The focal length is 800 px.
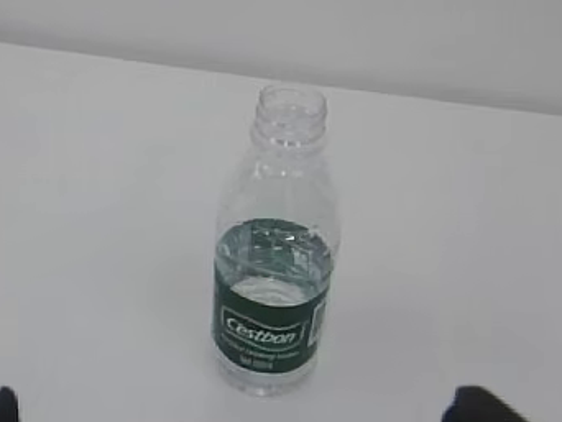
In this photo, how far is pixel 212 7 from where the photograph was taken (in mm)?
645

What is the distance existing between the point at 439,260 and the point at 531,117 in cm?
18.4

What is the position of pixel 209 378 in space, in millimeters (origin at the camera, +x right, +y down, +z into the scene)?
(-39, 92, 436)

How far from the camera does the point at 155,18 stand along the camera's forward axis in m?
0.659

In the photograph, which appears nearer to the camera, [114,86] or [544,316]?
[544,316]

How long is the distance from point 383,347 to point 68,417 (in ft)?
0.587

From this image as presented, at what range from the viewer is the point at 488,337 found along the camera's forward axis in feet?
1.549

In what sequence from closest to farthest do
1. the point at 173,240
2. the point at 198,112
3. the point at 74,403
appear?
the point at 74,403 → the point at 173,240 → the point at 198,112

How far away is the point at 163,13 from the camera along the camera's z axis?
656 millimetres

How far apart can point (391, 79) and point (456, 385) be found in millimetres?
303

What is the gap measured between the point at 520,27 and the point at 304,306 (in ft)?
1.141

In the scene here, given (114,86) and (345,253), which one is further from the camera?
(114,86)

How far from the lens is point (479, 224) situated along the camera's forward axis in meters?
0.544

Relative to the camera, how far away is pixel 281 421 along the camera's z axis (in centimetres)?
41.9

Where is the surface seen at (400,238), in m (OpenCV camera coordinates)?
(0.077, 0.018, 0.528)

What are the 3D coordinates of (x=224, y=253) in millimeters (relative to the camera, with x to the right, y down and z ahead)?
(-27, 20, 376)

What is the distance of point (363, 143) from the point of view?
0.600 metres

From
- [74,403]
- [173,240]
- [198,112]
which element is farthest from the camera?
[198,112]

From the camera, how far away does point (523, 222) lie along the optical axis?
21.58 inches

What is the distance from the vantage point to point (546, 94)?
26.05 inches

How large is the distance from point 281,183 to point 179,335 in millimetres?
148

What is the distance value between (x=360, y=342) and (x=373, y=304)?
3.1cm
